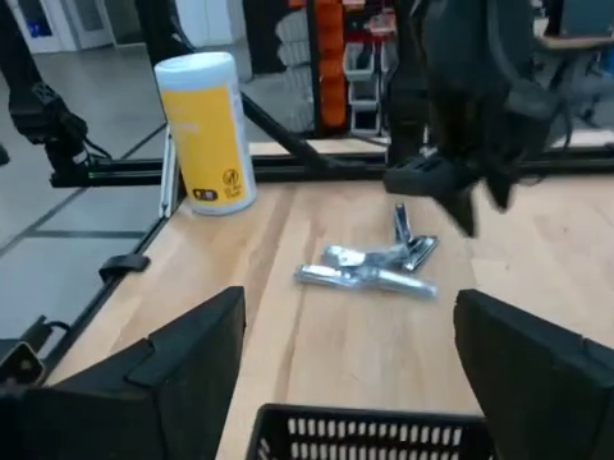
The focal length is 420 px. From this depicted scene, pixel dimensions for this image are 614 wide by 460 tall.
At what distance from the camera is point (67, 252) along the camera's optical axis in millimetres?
1995

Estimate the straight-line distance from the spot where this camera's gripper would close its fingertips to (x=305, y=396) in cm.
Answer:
26.1

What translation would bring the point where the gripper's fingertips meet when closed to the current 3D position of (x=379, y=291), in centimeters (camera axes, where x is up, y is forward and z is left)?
(-4.7, 33.1, -6.7)

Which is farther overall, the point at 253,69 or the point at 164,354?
the point at 253,69

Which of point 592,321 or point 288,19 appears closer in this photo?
point 592,321

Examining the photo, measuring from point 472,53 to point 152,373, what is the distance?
0.934 feet

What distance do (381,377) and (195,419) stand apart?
1.000 ft

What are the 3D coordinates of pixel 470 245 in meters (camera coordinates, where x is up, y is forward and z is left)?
(-0.019, 0.492, -0.195)

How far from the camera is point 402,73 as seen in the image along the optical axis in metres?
0.563

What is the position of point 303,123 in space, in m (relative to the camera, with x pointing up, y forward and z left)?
(0.714, 2.768, 0.020)

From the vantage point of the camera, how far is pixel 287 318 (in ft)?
1.370

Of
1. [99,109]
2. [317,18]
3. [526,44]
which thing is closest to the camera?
[526,44]

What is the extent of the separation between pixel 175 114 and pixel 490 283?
428mm

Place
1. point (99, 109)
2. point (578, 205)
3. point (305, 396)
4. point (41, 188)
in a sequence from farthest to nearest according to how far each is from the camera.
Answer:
1. point (99, 109)
2. point (41, 188)
3. point (578, 205)
4. point (305, 396)

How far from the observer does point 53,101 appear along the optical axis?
0.653 metres

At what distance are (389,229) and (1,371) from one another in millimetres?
426

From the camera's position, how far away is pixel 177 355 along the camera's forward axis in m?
0.067

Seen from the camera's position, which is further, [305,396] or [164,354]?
[305,396]

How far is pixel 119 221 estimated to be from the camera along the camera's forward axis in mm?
2221

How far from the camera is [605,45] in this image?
175.8 cm

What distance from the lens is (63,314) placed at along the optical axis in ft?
1.439

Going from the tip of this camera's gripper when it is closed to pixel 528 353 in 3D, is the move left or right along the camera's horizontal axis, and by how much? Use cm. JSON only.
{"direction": "right", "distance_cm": 2.9}

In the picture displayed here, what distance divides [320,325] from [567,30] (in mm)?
1969

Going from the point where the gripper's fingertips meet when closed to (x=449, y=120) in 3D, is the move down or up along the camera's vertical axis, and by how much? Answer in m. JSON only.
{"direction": "up", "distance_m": 0.106}

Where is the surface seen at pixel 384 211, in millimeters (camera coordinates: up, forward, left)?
(26, 573, -107)

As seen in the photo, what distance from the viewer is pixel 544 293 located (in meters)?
0.416

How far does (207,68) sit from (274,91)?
3.205 meters
